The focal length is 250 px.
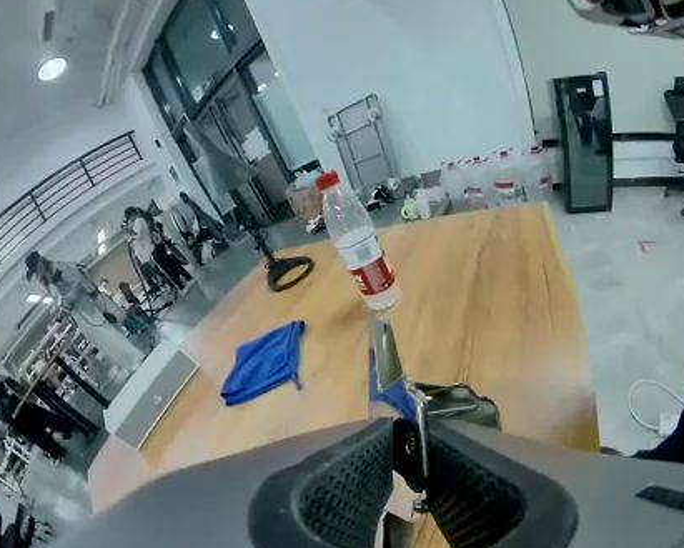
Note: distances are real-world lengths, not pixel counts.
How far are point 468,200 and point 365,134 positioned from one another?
128.8 cm

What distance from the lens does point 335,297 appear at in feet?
1.78

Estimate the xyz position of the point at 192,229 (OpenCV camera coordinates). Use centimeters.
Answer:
(-293.2, -89.2, 477.0)

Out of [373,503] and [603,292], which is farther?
[603,292]

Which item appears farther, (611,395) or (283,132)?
(283,132)

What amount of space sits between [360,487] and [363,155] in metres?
2.92

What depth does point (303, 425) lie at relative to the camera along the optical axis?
30.7 centimetres

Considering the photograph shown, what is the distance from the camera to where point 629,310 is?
2.279 feet

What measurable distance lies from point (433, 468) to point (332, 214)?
0.33m

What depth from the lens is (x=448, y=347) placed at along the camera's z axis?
29.4 centimetres

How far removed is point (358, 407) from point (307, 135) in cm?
322.4

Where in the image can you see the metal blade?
(383, 360)

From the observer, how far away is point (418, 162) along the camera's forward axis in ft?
7.84

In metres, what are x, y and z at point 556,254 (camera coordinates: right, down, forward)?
(0.348, -0.042, 0.317)

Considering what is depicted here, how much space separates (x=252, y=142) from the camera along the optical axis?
12.379 ft

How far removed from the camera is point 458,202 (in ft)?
7.30

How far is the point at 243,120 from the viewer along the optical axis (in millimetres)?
3603
